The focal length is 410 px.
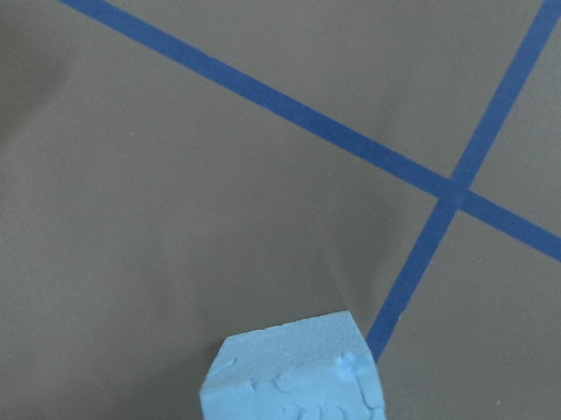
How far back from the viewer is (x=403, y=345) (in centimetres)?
18.9

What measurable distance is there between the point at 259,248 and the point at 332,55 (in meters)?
0.096

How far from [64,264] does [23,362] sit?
0.051 meters

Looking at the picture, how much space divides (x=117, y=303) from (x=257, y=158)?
9.5cm

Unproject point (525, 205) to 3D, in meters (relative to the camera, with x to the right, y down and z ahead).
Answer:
(0.113, -0.003, 0.187)

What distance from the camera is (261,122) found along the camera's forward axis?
0.621 ft

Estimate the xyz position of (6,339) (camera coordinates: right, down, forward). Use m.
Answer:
(-0.131, 0.061, 0.193)

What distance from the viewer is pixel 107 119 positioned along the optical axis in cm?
19.1

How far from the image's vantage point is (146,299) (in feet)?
0.629

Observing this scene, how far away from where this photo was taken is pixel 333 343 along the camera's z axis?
0.148 m

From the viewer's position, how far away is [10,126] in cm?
19.2

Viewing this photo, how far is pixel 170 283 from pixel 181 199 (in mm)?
40

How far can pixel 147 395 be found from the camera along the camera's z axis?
0.192 metres

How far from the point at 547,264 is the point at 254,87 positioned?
0.158m

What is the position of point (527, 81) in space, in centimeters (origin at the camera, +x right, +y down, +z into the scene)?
(11.3, -6.0, 18.6)

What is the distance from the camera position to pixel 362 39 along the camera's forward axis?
7.39 inches

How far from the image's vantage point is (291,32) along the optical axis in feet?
0.618

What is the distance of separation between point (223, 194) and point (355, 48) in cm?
9.1
